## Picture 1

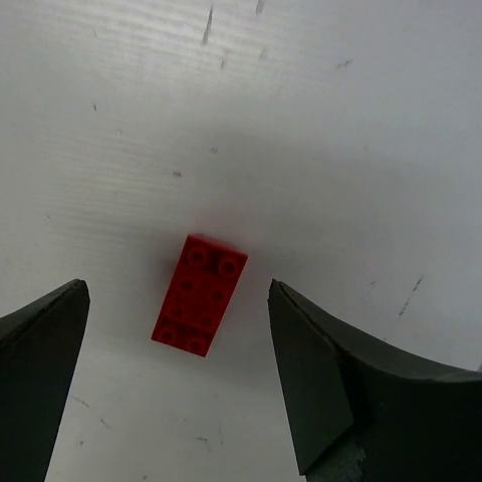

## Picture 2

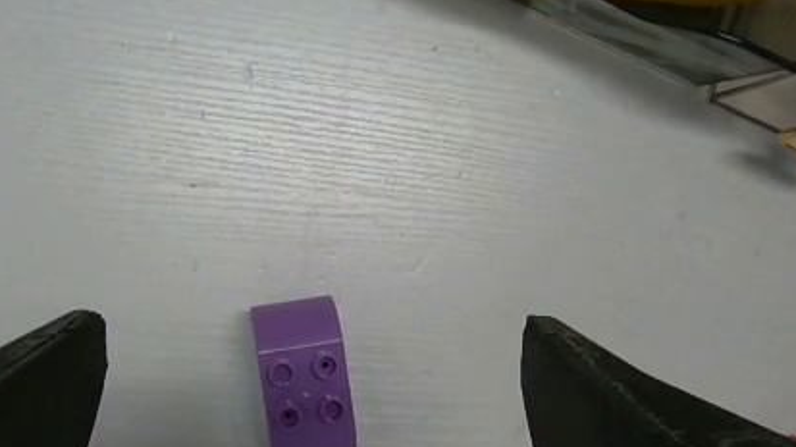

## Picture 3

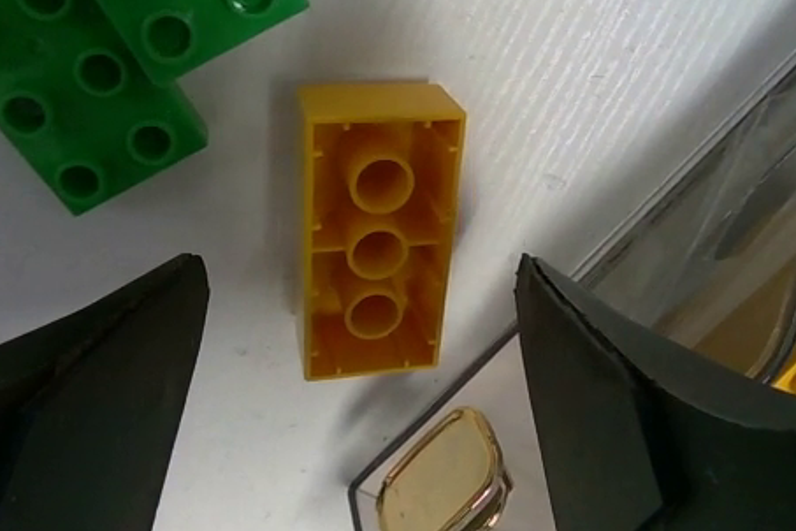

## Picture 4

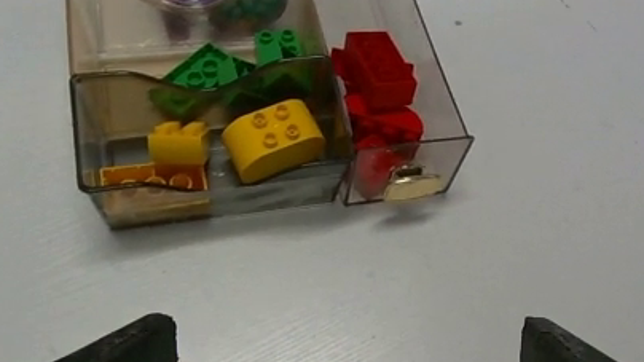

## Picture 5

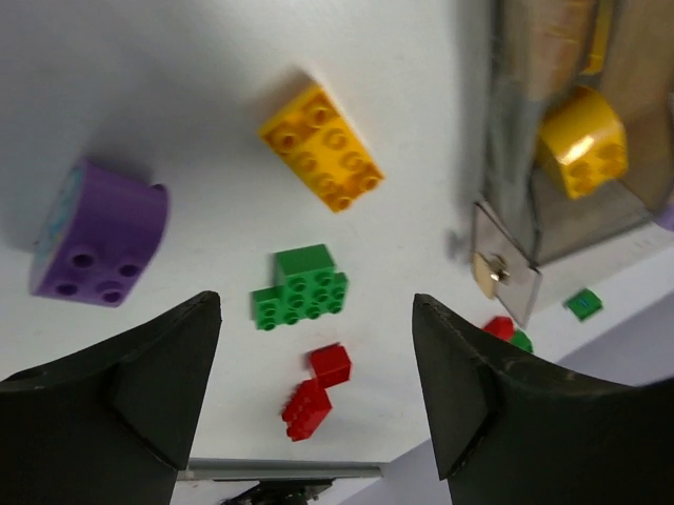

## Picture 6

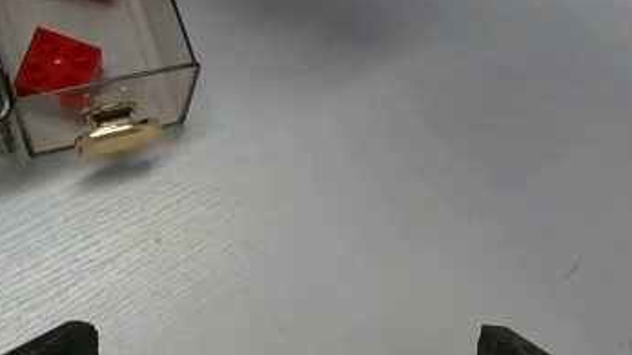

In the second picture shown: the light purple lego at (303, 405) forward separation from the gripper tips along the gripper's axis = 4.7 cm
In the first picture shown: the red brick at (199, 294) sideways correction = 0.9 cm to the right
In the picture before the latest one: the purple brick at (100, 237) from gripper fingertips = 7.9 cm
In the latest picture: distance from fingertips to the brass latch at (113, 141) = 20.3 cm
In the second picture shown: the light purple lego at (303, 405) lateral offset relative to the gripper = 0.7 cm to the left
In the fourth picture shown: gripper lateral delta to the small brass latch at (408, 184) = 3.1 cm to the right
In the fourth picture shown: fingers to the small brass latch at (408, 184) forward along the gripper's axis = 21.7 cm
